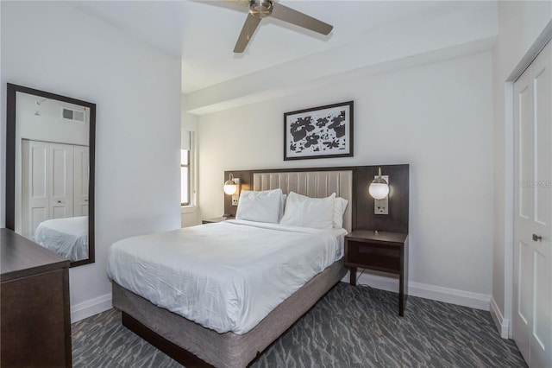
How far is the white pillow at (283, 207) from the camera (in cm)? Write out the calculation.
Opposite edges: (283, 194), (279, 223)
Actual span ≈ 42.4 cm
Span in the image = √((283 − 279)² + (223 − 194)²) = 29 px
Focal length ≈ 260 px
Depth = focal length × actual span ÷ span in the image = 260 × 42.4 ÷ 29 = 380.1 cm
